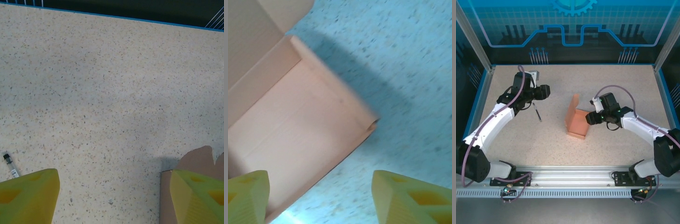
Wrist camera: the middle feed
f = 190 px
Distance from the claw tips to the paper box seen at (282, 131) is estimated at 0.109 m.
